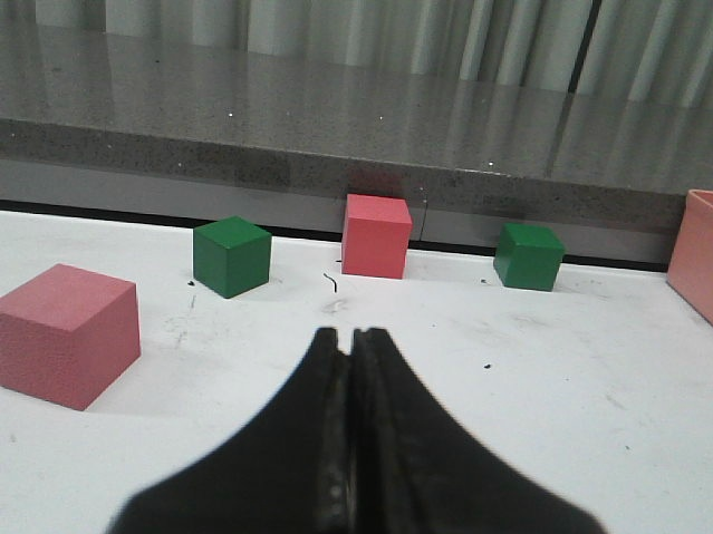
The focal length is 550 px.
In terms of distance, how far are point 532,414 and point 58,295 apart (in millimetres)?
321

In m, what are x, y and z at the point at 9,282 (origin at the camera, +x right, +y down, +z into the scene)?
(-0.281, 0.012, 0.449)

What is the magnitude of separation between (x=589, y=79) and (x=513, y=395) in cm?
95.9

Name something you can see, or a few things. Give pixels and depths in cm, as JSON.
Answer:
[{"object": "large pink cube", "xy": [68, 333], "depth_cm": 31.3}]

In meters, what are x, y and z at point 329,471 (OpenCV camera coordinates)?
(-0.003, 0.023, 0.064)

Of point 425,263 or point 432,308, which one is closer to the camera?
point 432,308

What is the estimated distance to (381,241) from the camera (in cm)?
51.2

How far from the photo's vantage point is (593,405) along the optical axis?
40.5 centimetres

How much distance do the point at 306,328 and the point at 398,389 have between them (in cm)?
36.1

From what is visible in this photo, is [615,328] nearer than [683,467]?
No

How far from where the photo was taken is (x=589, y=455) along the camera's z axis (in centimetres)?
36.1

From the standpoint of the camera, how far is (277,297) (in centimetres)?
48.0

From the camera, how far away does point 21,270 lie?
0.467 meters

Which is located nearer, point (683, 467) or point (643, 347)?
point (683, 467)

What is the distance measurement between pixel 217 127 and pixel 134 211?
123 millimetres

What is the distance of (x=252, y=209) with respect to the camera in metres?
0.575

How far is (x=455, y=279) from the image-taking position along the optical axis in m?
0.550

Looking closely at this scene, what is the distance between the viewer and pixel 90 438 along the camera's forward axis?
12.66 inches
